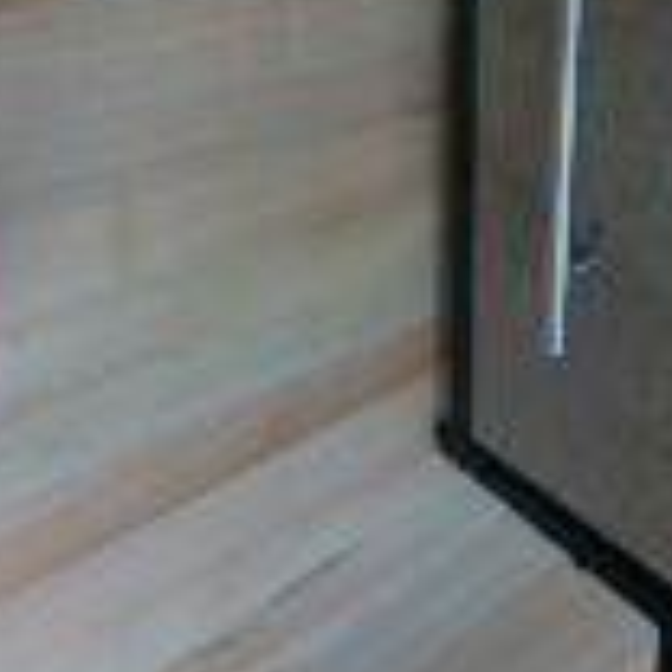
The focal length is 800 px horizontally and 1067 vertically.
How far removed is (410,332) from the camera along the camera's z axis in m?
0.571

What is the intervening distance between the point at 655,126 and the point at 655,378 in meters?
0.105

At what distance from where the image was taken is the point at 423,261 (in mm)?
565

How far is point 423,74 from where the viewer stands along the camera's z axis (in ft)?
1.756

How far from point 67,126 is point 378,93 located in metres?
0.198

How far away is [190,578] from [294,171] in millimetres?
200

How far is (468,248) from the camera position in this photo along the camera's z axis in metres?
0.546

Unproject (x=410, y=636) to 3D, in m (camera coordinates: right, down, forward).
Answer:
(0.058, 0.175, 0.626)

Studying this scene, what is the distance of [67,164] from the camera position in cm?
41.7

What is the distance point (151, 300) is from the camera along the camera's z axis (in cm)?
45.7

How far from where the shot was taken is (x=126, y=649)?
1.601 ft

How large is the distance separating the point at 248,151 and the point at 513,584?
383 millimetres

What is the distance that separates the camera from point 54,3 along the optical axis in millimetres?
400

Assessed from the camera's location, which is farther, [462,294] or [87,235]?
[462,294]

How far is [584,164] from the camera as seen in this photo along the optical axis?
0.460 m

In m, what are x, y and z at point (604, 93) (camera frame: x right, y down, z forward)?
(0.150, -0.101, 0.442)

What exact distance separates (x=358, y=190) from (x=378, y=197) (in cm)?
1.7

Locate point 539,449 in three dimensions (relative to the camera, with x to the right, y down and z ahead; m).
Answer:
(0.134, 0.056, 0.524)

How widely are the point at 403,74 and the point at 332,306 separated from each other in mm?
125

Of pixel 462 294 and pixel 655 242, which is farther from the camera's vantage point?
pixel 462 294
